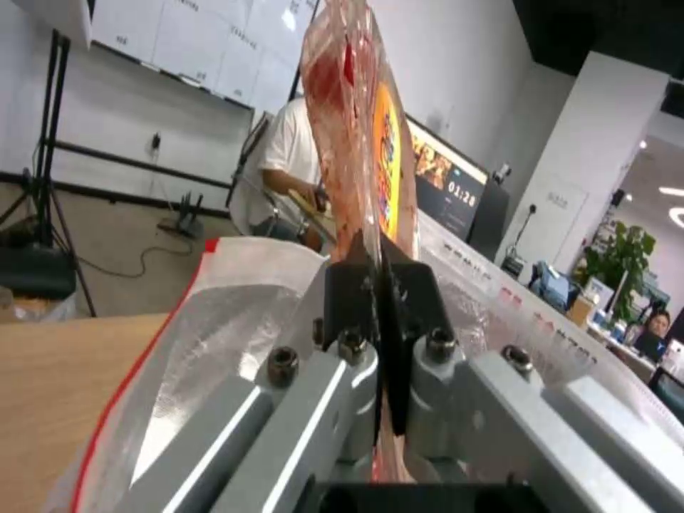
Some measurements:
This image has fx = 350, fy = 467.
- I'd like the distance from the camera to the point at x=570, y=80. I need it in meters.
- Roughly 5.128 m from the viewpoint.
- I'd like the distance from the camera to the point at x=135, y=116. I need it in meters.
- Roughly 2.401 m from the viewpoint.
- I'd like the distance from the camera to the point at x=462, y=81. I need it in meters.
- Roughly 4.526 m from the viewpoint.
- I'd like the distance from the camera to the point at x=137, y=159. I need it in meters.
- Roughly 2.527 m from the viewpoint.
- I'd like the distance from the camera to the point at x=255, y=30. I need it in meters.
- Roughly 2.633 m from the viewpoint.
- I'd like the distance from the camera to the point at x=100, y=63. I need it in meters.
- Roughly 2.146 m from the viewpoint.
